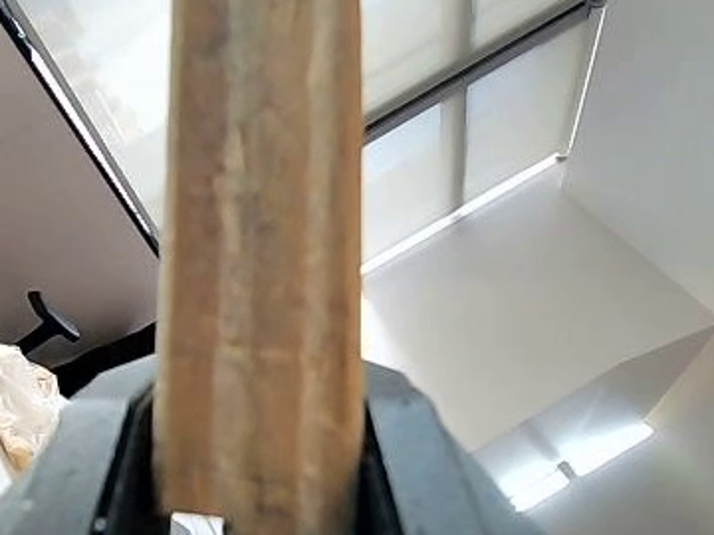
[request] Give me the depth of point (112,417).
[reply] It's about 6.6 centimeters away.
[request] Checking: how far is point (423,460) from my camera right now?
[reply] Depth: 6.4 centimeters.
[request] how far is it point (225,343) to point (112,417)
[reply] The distance is about 1.6 centimeters.
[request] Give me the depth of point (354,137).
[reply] That's 7.2 centimeters.
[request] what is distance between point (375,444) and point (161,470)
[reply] That's roughly 2.4 centimeters.
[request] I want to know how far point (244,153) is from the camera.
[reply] Roughly 6.9 centimeters from the viewpoint.
